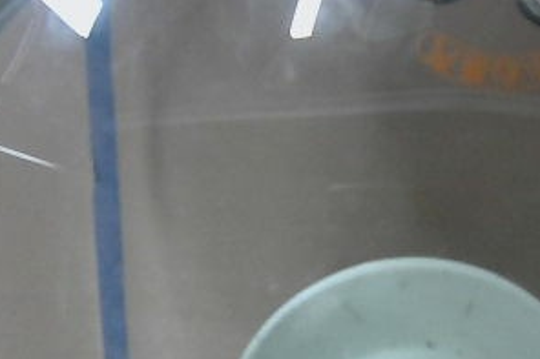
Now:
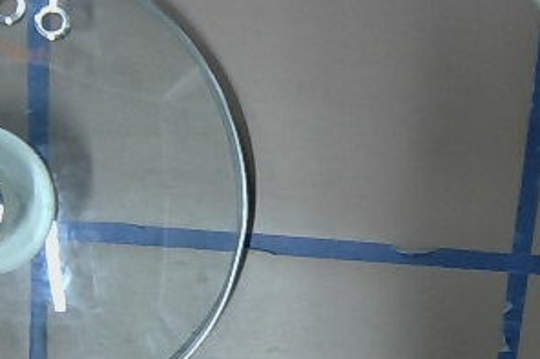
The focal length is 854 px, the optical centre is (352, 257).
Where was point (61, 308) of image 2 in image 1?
out of view
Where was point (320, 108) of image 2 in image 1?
hidden
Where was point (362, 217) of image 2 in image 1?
out of view
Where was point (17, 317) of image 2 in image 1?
out of view
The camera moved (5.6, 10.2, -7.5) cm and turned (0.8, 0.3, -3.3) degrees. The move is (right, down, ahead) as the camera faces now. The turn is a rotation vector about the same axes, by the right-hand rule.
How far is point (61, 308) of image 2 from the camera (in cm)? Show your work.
Same point in image 1: out of view, so can't triangulate
Depth: about 43.2 cm
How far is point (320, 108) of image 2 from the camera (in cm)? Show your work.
Same point in image 1: hidden, so can't triangulate
Depth: about 40.8 cm
